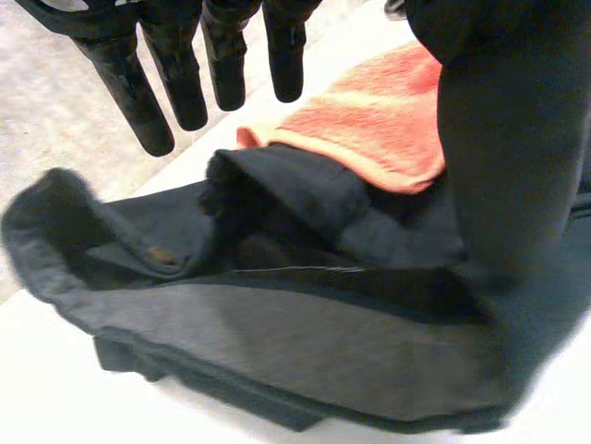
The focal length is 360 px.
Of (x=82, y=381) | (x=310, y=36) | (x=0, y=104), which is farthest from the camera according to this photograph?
(x=310, y=36)

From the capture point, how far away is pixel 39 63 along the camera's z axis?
56.1cm

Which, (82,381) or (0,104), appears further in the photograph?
(0,104)

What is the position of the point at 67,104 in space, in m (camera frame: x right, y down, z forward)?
(-0.378, -0.198, 0.594)

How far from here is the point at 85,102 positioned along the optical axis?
60.7 centimetres

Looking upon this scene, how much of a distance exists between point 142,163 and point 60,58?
0.668ft

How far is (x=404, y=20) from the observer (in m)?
0.613

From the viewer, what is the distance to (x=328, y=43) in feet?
2.564

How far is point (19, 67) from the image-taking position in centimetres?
54.9

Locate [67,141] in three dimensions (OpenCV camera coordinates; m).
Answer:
(-0.384, -0.140, 0.605)

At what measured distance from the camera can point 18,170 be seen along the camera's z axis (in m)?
0.574

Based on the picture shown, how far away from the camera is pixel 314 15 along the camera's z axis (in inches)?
32.55

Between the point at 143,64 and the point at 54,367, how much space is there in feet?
1.730

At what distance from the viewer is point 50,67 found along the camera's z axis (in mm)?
570

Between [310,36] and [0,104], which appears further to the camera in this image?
[310,36]

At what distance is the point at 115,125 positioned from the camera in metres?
0.642

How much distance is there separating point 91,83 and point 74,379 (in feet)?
1.650

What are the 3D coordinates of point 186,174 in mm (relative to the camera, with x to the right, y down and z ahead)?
(-181, -84, 598)

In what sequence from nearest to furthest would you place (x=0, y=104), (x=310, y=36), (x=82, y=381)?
(x=82, y=381)
(x=0, y=104)
(x=310, y=36)

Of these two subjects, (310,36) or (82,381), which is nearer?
(82,381)

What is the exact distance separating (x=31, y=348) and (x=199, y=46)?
577 mm

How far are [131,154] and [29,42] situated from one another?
217mm

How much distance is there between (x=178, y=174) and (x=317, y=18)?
0.511 meters
